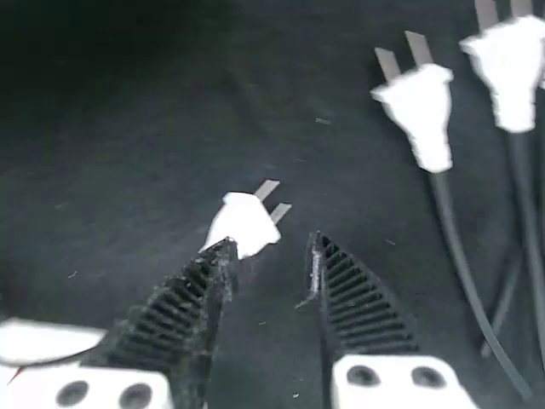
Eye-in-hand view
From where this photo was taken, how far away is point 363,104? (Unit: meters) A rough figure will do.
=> 0.15 meters
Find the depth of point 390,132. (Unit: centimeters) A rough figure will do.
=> 16 centimeters
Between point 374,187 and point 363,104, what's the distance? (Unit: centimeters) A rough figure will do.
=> 3 centimeters
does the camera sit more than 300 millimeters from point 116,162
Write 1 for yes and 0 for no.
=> 0
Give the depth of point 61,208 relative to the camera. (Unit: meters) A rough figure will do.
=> 0.15 meters
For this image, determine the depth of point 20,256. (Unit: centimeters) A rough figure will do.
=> 16 centimeters
